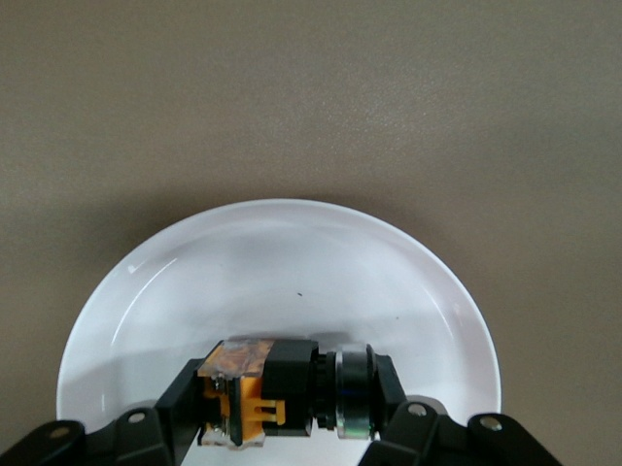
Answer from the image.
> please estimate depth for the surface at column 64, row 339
168mm.
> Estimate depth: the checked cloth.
I don't see a checked cloth.
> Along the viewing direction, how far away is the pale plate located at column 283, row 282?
165mm.
